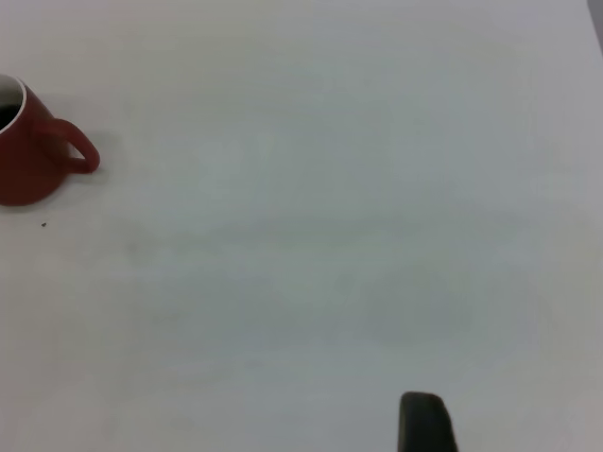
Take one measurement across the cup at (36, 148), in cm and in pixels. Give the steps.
Physical size: about 9.3 cm
Opposite edges: (36, 96), (36, 202)
Size in pixels = 202 - 96 = 106 px
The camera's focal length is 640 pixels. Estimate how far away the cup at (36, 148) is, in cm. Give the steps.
Depth = focal length * physical size / size in pixels = 640 * 9.3 / 106 = 56.2 cm
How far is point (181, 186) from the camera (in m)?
0.58
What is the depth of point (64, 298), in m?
0.53
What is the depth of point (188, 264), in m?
0.54
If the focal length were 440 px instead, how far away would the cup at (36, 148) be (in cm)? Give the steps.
Depth = focal length * physical size / size in pixels = 440 * 9.3 / 106 = 38.6 cm
